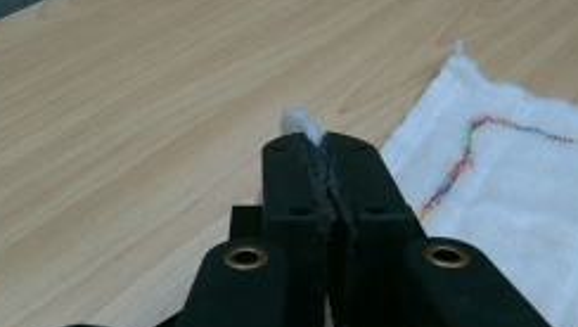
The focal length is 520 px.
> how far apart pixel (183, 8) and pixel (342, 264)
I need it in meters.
Approximately 0.248 meters.
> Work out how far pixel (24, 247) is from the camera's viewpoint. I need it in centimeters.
Estimated at 19.5 centimeters.
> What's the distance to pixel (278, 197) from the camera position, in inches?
The depth is 3.4 inches.
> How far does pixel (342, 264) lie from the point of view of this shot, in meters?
It's 0.087 meters away.
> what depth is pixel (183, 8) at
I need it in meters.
Roughly 0.300 meters from the viewpoint.
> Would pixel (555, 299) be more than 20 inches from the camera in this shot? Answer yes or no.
no
